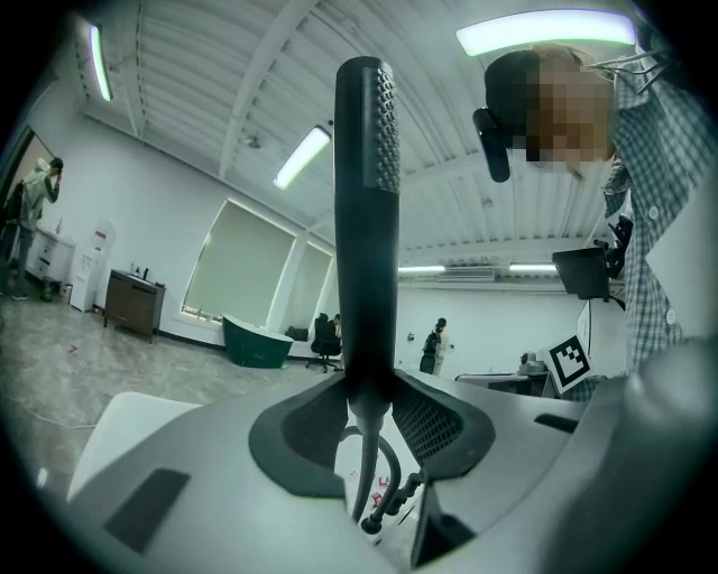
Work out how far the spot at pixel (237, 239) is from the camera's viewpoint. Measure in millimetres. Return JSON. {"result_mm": 2648}
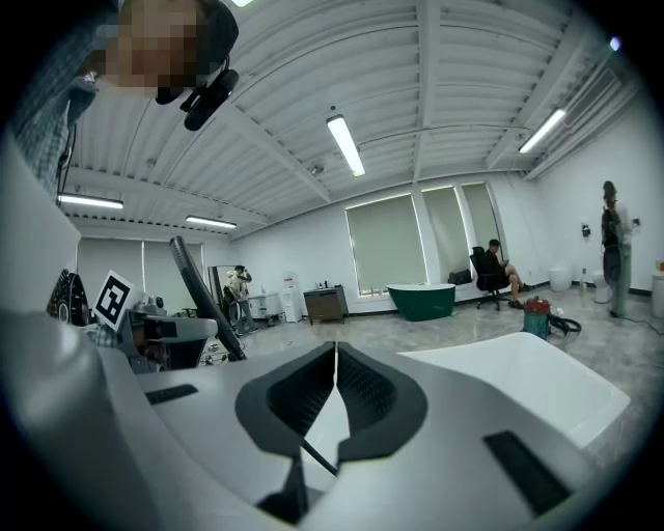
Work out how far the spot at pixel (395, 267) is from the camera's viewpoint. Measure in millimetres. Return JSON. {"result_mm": 3336}
